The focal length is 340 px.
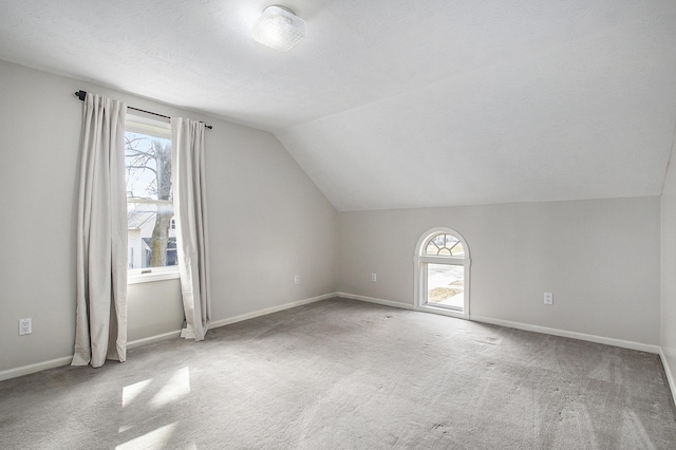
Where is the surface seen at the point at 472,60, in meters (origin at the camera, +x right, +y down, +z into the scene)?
(0.98, -1.19, 2.48)

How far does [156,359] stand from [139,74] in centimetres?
236

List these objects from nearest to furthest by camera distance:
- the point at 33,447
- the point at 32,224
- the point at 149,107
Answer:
the point at 33,447
the point at 32,224
the point at 149,107

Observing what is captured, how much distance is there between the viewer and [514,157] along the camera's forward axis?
332 centimetres

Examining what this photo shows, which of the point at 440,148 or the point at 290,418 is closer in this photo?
the point at 290,418

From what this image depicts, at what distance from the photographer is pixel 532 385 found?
2459 mm

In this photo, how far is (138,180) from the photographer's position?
133 inches

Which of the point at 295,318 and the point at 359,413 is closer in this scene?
the point at 359,413

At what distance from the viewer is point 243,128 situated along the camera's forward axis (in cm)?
413

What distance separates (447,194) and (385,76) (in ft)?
6.29

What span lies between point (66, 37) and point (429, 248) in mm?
4138

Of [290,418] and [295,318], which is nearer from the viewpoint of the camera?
[290,418]

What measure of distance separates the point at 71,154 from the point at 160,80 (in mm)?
945

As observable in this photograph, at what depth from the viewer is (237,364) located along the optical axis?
9.22ft

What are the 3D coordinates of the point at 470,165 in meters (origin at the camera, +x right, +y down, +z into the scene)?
(1.40, -0.63, 3.62)

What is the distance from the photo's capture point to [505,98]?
2.81 m

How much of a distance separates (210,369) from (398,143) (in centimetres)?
284

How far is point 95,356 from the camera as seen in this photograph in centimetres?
277

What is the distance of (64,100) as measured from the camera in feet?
9.11

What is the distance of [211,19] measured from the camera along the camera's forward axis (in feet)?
6.58

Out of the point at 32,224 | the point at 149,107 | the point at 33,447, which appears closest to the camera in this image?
the point at 33,447

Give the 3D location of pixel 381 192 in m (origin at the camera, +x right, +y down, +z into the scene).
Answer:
(0.60, -0.44, 4.68)

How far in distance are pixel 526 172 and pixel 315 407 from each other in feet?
9.57
